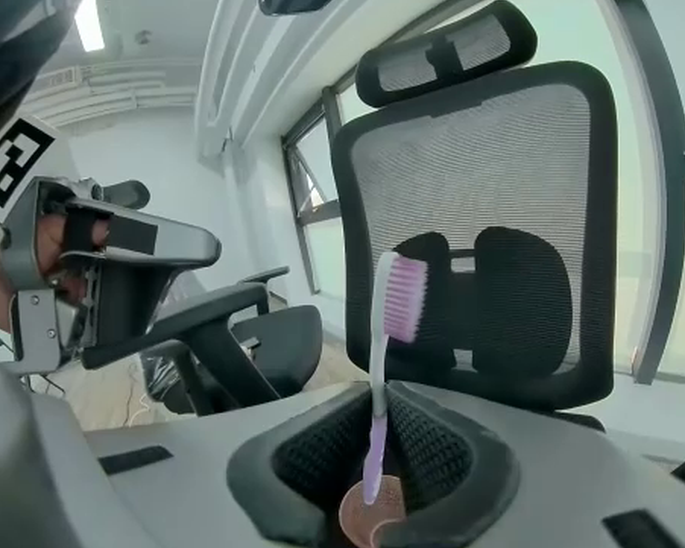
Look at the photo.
The camera's distance to the surface at (403, 70) is greater than its distance to the toothbrush at (380, 374) by 27.2 centimeters.
The camera's distance to the surface at (441, 349) is greater than its distance to the surface at (547, 316) by 12.4 centimeters.
The camera's distance to the surface at (195, 107) is greater than its distance to the surface at (514, 378) by 205.9 centimeters.
The camera's distance to the surface at (324, 263) is greater than its distance to the surface at (552, 160) by 206.4 centimeters.
Measured point to point, the surface at (403, 70) and the toothbrush at (380, 374) are 56.0 centimeters apart.
